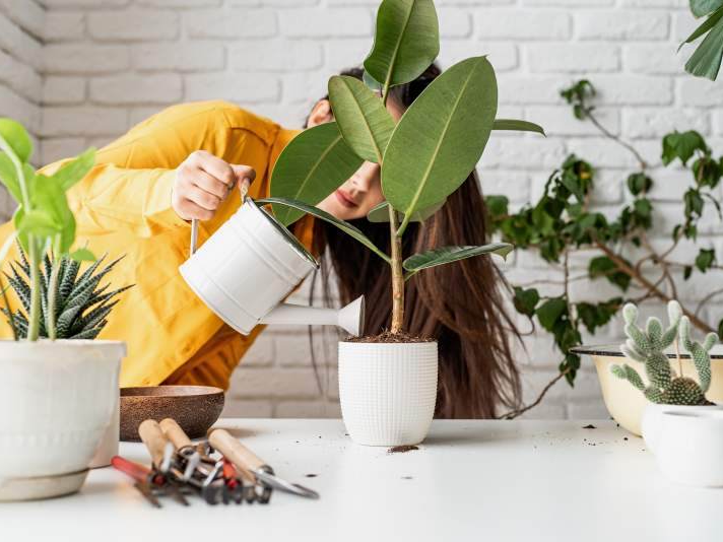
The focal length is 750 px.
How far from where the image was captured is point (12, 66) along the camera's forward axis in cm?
196

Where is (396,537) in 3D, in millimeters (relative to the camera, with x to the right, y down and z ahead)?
(24, 183, 511)

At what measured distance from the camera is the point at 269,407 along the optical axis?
2110 mm

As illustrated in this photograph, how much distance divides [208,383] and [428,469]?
0.98m

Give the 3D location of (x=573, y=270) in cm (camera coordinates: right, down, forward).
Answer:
(60, 0, 211)

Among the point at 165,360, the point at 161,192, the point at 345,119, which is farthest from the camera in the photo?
the point at 165,360

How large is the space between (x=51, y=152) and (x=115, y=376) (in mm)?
1725

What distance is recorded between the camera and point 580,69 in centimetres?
211

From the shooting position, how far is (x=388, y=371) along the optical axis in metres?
0.83

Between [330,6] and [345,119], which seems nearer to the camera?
[345,119]

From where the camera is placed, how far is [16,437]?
1.83 feet

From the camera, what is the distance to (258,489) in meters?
0.61

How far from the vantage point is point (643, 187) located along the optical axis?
2037 mm

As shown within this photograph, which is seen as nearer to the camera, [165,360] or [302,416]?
[165,360]

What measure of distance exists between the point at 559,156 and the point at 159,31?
1.19 m

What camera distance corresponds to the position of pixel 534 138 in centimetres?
211

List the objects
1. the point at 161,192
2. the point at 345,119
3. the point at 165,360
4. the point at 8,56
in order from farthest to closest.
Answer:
the point at 8,56, the point at 165,360, the point at 161,192, the point at 345,119

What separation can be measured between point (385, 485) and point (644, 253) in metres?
1.66

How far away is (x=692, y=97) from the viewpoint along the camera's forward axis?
2.10 m

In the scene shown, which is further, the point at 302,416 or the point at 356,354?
the point at 302,416

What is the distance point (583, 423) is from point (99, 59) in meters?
1.73

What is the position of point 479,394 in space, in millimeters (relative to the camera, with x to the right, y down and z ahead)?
(257, 268, 1619)

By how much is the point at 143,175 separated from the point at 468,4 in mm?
1310
